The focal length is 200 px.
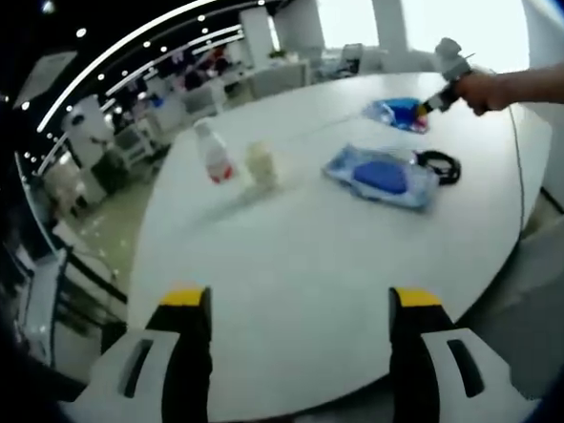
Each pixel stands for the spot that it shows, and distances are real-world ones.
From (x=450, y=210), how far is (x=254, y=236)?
1.110 feet

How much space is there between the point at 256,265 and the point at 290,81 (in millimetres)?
1464

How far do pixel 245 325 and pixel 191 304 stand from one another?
0.170 meters

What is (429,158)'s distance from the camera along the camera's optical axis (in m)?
0.345

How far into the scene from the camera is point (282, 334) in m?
0.210

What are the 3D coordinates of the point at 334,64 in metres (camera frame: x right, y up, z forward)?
(0.744, 2.196, 2.375)

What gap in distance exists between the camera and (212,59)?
4002 mm

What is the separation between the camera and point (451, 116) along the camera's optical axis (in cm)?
46.5

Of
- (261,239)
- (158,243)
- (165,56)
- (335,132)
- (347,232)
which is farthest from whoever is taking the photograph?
(165,56)

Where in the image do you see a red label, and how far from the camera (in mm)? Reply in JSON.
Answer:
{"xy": [226, 174], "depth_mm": 339}

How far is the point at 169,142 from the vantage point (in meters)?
2.954

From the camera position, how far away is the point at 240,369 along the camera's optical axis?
18.6 cm

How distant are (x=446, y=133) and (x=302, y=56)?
3119 millimetres

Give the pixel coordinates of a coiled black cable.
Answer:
(438, 165)

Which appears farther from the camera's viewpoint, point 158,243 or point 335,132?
point 335,132

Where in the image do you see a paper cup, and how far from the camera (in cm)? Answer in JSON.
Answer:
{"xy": [261, 163], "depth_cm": 35.6}

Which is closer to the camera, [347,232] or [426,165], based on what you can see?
[347,232]

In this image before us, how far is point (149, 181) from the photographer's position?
2422mm

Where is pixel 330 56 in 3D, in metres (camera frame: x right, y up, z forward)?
(0.735, 2.488, 2.499)

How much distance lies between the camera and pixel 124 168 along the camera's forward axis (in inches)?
89.17
